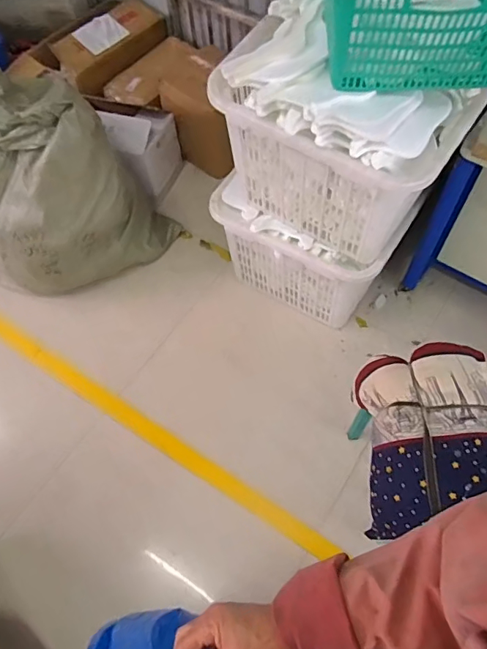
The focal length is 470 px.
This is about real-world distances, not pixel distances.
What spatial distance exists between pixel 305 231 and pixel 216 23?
1159 millimetres

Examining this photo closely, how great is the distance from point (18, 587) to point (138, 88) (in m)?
1.83

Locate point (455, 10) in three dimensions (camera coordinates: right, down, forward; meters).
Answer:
(0.347, -0.507, 0.786)

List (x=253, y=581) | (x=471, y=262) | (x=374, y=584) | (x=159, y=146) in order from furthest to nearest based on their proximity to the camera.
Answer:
(x=159, y=146) → (x=471, y=262) → (x=253, y=581) → (x=374, y=584)

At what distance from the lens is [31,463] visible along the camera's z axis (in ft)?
4.91

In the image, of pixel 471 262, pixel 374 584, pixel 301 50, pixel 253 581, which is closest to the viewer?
pixel 374 584

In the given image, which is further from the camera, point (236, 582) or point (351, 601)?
point (236, 582)

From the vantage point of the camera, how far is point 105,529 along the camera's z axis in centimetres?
138.3

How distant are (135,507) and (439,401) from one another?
3.178 feet

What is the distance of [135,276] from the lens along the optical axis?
1787 millimetres

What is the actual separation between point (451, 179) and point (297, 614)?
1.20m

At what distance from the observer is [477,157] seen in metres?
1.14

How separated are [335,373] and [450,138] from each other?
770 mm

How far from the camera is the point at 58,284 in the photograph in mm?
1590

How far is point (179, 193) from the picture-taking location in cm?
202.8

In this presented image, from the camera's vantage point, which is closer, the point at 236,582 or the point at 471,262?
the point at 236,582

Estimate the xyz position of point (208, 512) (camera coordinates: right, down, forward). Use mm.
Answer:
(-104, 578, 1384)

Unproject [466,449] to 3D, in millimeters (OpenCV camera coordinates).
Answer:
(446, 253, 900)

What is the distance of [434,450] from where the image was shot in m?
0.91

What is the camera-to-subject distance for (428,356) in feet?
3.38

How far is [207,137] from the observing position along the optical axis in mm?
1950

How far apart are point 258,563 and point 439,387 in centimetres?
73.9

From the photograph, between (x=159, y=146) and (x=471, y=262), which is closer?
(x=471, y=262)
